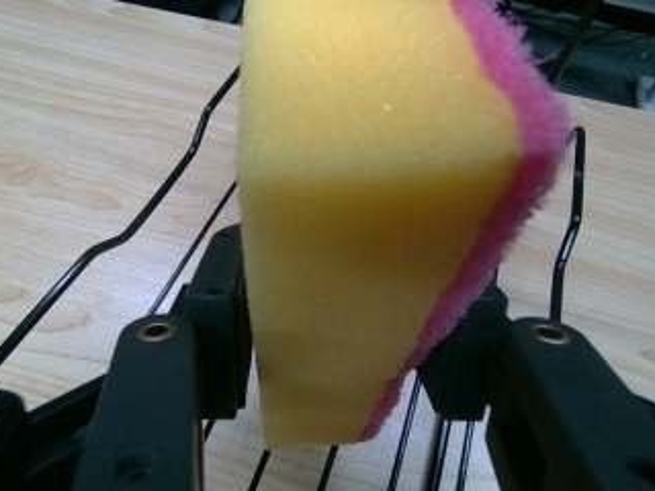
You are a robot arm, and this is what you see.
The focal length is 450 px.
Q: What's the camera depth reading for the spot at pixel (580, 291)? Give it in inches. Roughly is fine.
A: The spot at pixel (580, 291) sits about 8 in away.
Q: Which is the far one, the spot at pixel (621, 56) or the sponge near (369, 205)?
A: That's the spot at pixel (621, 56).
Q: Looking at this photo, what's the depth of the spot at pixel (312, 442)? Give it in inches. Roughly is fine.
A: It's 4 in away.
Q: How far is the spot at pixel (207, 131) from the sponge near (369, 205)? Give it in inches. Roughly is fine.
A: 9 in
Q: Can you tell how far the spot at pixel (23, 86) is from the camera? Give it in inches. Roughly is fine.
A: Looks like 10 in.
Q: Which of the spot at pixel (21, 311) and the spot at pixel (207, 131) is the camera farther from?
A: The spot at pixel (207, 131) is the more distant one.
